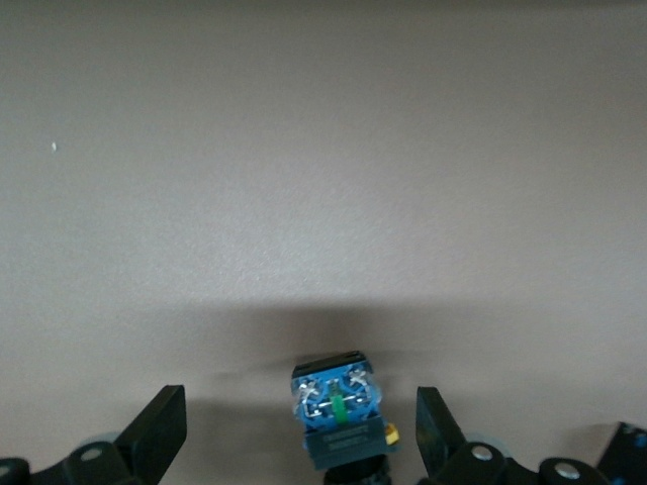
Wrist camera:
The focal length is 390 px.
**Question:** What's the left-right separation from the fingertips to the button at x=336, y=409?
**Answer:** 14 millimeters to the right

**Question:** To aim straight at the button at x=336, y=409, how far up or down in the tool frame should the gripper travel?
**Answer:** 6 millimeters down

